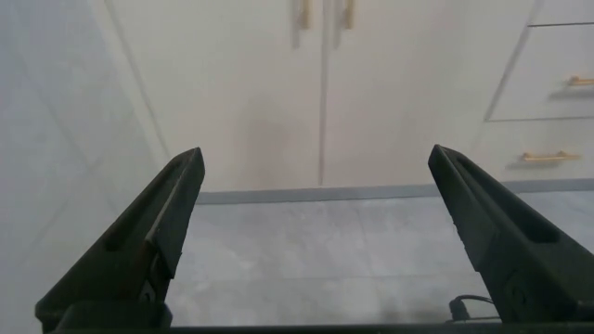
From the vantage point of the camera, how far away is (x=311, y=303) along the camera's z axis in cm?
76.3

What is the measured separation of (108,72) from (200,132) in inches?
9.06

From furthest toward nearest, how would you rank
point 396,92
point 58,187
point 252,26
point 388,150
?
point 388,150
point 396,92
point 252,26
point 58,187

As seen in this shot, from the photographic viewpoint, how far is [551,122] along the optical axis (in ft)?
2.56

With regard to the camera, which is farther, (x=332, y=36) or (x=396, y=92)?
(x=396, y=92)

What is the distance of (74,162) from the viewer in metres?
0.53

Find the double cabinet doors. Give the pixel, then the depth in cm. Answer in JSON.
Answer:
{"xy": [323, 75], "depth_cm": 68.0}

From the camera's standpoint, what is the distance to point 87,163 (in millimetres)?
564

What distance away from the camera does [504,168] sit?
886 millimetres

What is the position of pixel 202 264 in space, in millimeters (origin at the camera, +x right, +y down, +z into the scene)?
(-252, 267, 852)

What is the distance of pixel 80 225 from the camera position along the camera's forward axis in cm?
53.7

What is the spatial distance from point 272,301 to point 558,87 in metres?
0.88

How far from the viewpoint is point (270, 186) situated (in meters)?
0.90

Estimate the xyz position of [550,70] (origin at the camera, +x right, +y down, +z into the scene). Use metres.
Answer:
(0.601, -0.233, 0.686)

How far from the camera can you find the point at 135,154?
0.72 metres

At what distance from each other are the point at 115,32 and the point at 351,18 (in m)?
0.47

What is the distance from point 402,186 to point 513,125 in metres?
0.35

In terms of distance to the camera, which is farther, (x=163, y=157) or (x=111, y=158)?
(x=163, y=157)
